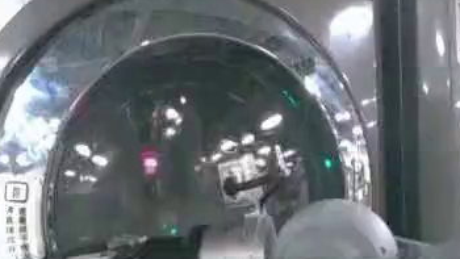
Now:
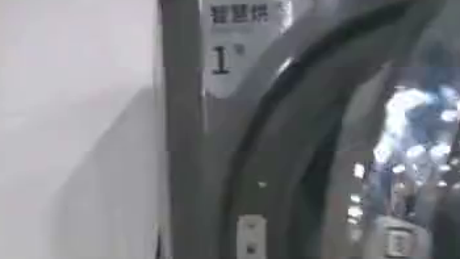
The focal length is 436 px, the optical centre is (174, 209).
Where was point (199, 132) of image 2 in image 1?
out of view
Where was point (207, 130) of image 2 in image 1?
out of view
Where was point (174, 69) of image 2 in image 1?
out of view
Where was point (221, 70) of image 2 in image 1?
out of view
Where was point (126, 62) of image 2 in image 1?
out of view
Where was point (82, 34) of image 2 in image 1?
out of view
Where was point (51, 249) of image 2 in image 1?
out of view
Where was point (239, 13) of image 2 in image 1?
out of view
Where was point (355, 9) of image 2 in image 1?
out of view
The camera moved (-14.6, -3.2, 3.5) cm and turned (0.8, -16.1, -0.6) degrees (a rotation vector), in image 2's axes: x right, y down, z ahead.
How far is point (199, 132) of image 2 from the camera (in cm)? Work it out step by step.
Same point in image 1: out of view, so can't triangulate
Depth by eye ~ 51.3 cm
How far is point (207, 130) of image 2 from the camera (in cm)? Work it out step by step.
Same point in image 1: out of view, so can't triangulate
Depth by eye ~ 51.1 cm
